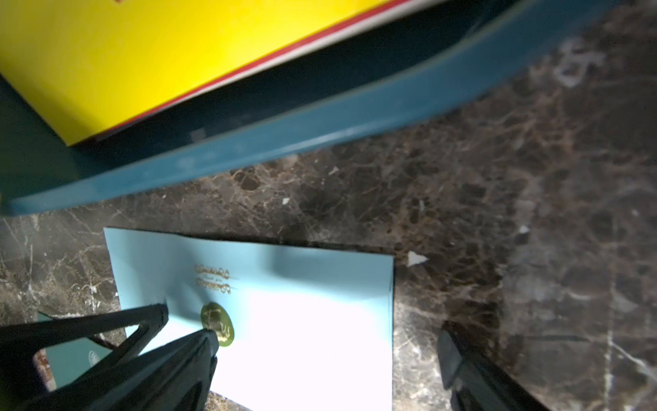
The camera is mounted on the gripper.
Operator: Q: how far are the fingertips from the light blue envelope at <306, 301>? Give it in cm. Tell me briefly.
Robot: 3.0 centimeters away.
